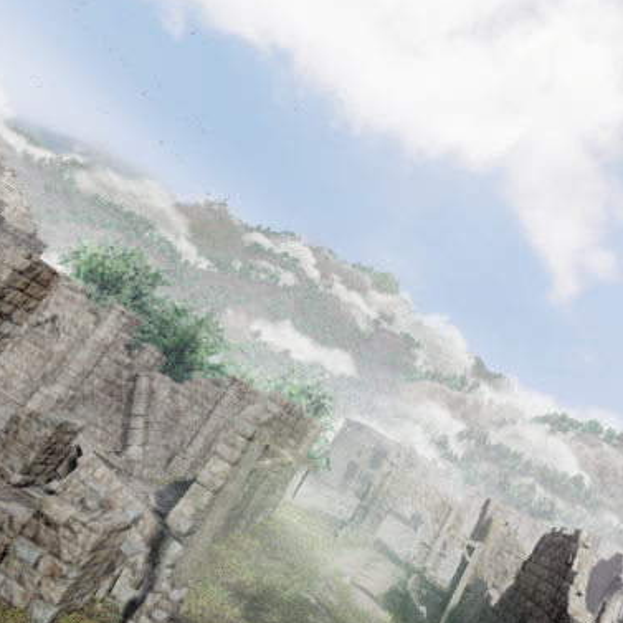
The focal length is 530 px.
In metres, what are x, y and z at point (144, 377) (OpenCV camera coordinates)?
(-7.49, 3.15, 25.89)

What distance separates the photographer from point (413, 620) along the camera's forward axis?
23080mm

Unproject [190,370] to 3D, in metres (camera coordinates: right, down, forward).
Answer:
(-7.69, 4.07, 36.66)

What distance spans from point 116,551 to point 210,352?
25.8 meters

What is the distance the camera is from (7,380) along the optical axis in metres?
27.3

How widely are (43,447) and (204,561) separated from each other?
19.3ft

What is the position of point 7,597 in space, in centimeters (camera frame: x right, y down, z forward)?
(-526, 509, 1010)

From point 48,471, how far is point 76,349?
10.8 m

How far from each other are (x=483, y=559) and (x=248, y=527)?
47.7 ft

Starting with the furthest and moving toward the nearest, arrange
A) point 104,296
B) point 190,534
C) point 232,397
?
point 104,296 > point 232,397 > point 190,534

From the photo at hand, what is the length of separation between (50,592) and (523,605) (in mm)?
16266

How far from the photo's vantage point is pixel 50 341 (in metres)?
27.6

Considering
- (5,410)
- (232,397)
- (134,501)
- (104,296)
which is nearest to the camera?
(134,501)

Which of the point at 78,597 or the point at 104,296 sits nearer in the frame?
the point at 78,597

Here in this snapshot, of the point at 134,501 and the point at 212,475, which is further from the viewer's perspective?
the point at 212,475

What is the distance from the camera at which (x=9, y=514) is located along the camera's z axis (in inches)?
426

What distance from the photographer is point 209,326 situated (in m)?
37.2

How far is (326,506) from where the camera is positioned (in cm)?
6689

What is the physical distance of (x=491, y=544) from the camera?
2970cm

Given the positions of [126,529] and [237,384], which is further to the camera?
[237,384]

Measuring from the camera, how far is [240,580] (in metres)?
17.5

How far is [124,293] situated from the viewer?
44.7 metres

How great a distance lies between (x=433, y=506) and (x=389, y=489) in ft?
12.3
